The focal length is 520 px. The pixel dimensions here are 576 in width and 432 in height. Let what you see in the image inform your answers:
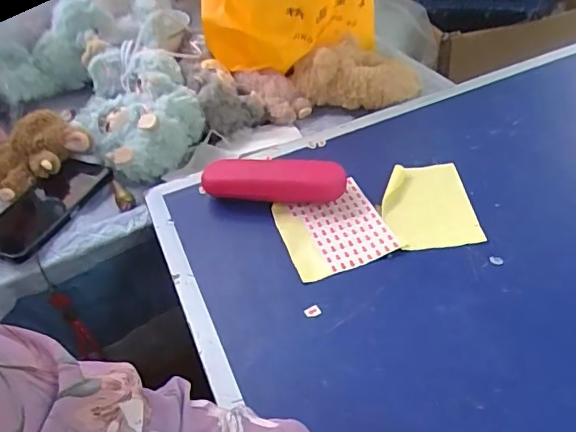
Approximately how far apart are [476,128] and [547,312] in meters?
0.259

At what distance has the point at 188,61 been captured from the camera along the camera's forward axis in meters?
0.689

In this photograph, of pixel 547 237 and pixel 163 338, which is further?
pixel 163 338

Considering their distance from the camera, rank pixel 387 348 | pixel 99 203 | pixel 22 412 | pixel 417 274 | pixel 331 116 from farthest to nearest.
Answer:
1. pixel 331 116
2. pixel 99 203
3. pixel 417 274
4. pixel 387 348
5. pixel 22 412

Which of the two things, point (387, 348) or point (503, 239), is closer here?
point (387, 348)

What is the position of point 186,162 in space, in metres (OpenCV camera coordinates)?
(-0.129, -0.068, 0.661)

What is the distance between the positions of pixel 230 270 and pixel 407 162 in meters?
0.235

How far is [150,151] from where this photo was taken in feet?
2.012

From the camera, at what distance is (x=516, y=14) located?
53.61 inches

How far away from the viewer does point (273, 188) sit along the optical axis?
1.728 feet

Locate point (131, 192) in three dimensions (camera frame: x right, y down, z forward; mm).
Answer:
(-188, -29, 625)

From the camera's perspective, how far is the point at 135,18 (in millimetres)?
792

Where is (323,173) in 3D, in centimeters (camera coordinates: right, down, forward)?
(3.6, -4.4, 52.3)

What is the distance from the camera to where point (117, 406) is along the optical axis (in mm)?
269

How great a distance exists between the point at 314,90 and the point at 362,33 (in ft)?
0.567

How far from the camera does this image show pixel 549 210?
0.498 meters

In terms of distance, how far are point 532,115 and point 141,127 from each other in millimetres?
459

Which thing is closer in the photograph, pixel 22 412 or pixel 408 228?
pixel 22 412

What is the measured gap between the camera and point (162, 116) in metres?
0.616

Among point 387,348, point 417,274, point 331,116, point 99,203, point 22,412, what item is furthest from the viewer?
point 331,116

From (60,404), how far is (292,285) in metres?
0.244

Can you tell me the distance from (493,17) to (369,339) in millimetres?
1222

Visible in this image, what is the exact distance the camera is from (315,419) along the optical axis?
1.206 ft
